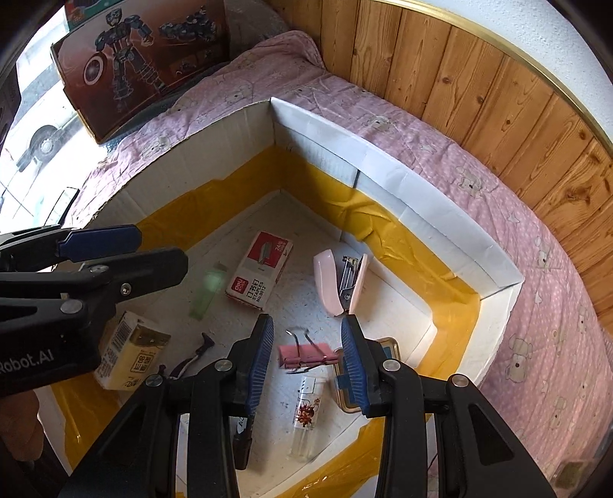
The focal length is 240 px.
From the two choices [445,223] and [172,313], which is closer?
[445,223]

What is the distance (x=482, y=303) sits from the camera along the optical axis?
5.15 inches

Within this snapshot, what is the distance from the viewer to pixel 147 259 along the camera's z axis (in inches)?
3.22

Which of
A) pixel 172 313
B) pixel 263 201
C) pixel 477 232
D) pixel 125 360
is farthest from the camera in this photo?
pixel 263 201

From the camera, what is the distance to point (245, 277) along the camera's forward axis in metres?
0.20

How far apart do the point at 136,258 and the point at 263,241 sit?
14.4 centimetres

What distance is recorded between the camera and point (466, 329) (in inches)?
5.23

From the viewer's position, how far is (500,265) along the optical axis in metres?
0.10

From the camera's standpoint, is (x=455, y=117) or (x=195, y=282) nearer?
(x=195, y=282)

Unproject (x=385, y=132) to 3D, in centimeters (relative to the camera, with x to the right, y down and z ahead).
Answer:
(12.5, -19.9, 31.8)

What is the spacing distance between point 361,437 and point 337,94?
1.645 ft

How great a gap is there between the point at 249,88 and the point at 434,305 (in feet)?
1.56

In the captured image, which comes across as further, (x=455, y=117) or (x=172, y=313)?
(x=455, y=117)

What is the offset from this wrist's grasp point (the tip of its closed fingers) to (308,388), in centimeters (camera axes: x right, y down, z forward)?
(0.1, 7.1, 4.6)

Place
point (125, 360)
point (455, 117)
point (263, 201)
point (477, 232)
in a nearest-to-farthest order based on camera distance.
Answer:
point (477, 232)
point (125, 360)
point (263, 201)
point (455, 117)

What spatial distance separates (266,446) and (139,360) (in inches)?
5.23

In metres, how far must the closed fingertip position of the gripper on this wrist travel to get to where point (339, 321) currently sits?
0.08

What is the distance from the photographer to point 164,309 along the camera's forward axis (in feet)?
0.67

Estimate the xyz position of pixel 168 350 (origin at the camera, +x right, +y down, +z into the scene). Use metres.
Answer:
(-0.133, 0.088, 0.187)

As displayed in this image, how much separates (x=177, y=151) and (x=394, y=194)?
14.5 cm

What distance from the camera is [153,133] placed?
32.9cm

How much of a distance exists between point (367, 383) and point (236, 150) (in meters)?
0.18

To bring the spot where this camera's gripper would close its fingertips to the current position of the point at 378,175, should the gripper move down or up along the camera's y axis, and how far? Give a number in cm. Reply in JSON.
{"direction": "up", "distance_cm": 8.9}

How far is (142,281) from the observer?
0.08m

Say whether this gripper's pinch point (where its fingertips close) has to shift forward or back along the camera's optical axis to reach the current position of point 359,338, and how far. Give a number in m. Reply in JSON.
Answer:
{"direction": "back", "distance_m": 0.032}

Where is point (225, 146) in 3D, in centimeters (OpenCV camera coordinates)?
(-6.1, -8.6, 15.7)

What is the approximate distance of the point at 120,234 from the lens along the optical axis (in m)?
0.11
